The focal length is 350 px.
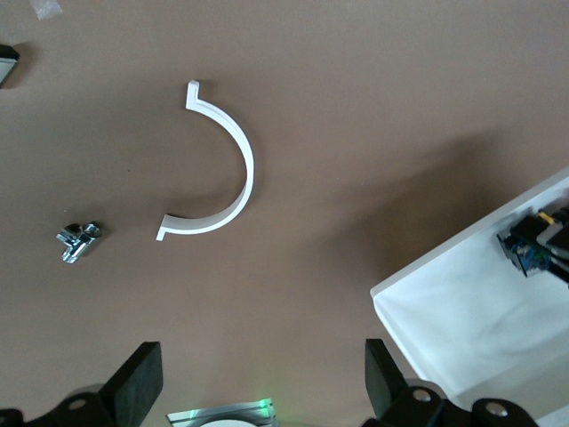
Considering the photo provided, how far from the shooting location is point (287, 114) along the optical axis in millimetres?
384

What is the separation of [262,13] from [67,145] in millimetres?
257

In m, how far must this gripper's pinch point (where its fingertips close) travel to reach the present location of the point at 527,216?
0.26

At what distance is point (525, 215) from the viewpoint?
11.45 inches

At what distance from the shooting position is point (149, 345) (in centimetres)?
14.4

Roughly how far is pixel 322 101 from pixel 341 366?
0.45 m

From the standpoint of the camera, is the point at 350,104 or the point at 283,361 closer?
the point at 350,104

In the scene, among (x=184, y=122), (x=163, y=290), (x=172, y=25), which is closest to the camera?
(x=172, y=25)

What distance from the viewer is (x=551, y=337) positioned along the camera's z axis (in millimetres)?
370

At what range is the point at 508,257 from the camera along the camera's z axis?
31.0cm

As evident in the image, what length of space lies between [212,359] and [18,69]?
46.9 centimetres

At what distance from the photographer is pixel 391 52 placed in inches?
14.15

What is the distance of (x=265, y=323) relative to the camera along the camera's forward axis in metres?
0.54

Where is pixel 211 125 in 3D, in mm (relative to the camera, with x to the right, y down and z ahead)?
(-85, -102, 384)

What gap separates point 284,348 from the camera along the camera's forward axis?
0.57 metres

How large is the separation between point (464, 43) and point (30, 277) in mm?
609

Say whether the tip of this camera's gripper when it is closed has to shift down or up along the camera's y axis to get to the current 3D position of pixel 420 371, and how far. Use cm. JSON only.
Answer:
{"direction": "down", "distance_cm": 9.5}

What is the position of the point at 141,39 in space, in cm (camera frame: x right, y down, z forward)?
(-14.4, -17.6, 33.9)

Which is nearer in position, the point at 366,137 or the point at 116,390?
the point at 116,390

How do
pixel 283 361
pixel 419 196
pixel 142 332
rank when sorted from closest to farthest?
pixel 419 196
pixel 142 332
pixel 283 361

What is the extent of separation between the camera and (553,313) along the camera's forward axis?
1.171 feet

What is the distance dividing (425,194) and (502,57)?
17.1cm

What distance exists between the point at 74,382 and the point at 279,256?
42.4 cm

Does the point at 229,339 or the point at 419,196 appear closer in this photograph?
the point at 419,196

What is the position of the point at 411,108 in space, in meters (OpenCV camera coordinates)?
(0.141, -0.124, 0.389)

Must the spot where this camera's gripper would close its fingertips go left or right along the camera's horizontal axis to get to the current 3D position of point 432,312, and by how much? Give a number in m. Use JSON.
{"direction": "right", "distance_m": 0.157}

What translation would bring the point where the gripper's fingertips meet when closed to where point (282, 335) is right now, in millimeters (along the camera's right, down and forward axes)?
(2, 128, 388)
